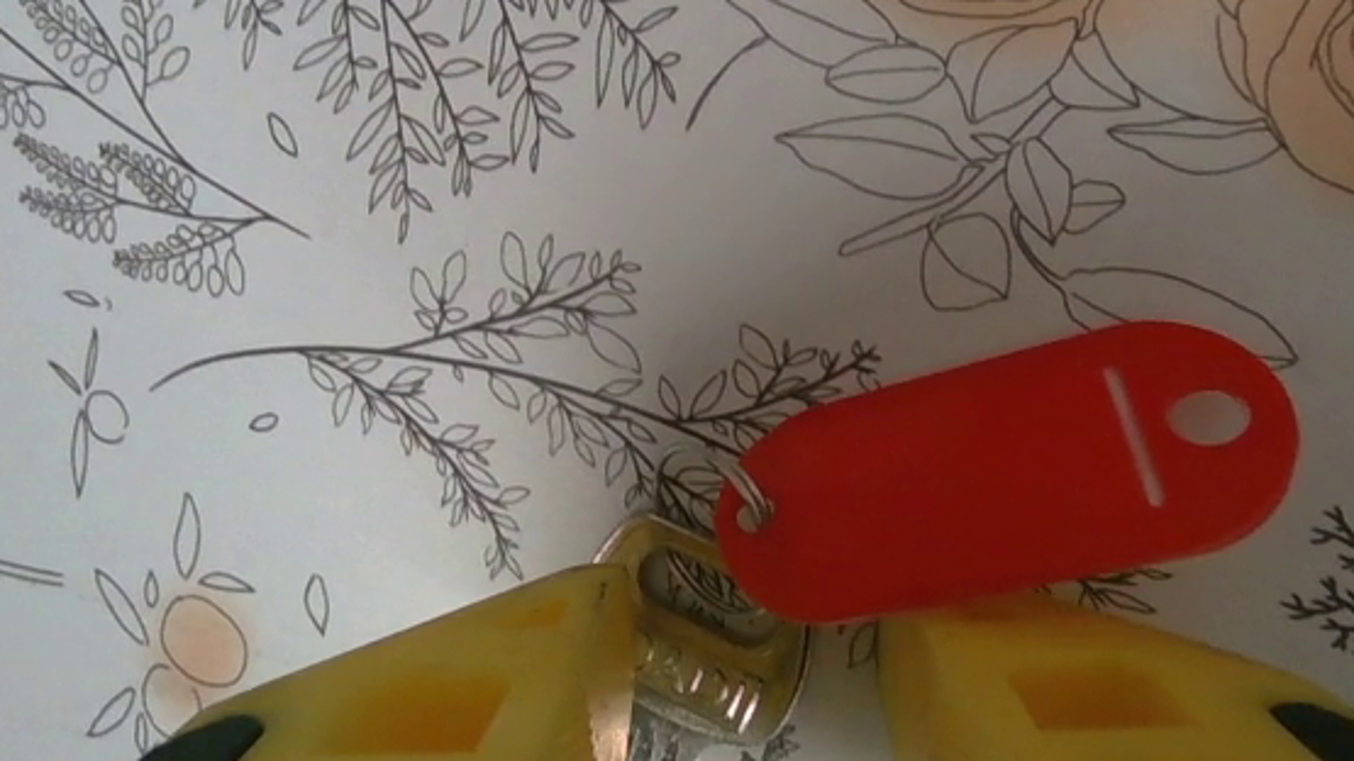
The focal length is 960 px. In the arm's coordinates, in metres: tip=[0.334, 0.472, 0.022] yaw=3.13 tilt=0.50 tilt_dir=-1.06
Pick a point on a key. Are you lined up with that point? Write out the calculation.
Key: at (691, 667)
Going straight down, the gripper lands at: (758, 603)
Offset right in the picture ~ -0.008 m
Offset up in the picture ~ -0.007 m
Picture right, in the arm's axes = (cos(yaw), sin(yaw)) = (cos(3.13), sin(3.13)) = (-1.000, 0.012)
Picture up, in the arm's axes = (-sin(yaw), cos(yaw)) = (-0.012, -1.000)
Move = offset right * picture right + offset up * picture up = -0.008 * (-1.000, 0.012) + (-0.007) * (-0.012, -1.000) = (0.008, 0.007) m
Goal = tip + move = (0.334, 0.472) + (0.008, 0.007) = (0.342, 0.479) m
Length of the move = sqrt(0.008**2 + 0.007**2) = 0.011 m
Lined up (within 0.02 m)? 0.011 < 0.02, so yes
